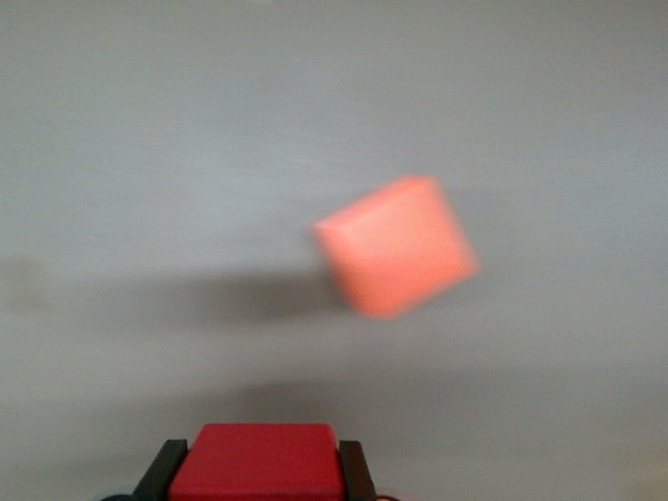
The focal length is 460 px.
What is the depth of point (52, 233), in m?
0.240
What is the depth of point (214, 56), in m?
0.233
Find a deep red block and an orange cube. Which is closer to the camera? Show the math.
Deep red block: at (253, 494), depth ≈ 12.2 cm
Orange cube: at (397, 246), depth ≈ 21.8 cm
Depths: 12.2 < 21.8
Closer to the camera: deep red block
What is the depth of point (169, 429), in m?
0.259
